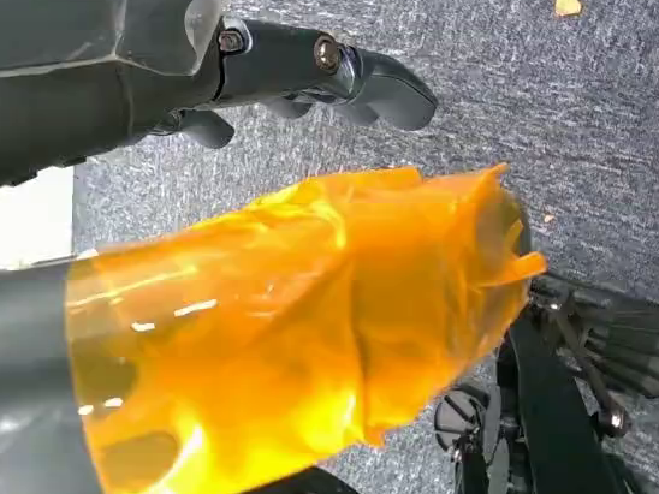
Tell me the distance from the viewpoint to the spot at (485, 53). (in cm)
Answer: 62.7 cm.
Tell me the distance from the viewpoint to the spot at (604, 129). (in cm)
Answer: 56.1 cm.
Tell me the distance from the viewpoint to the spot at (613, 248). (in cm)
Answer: 57.4 cm.
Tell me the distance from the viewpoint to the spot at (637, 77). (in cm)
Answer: 53.6 cm.
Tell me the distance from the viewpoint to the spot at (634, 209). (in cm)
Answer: 55.6 cm.
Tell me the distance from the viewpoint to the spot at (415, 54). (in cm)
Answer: 68.2 cm.
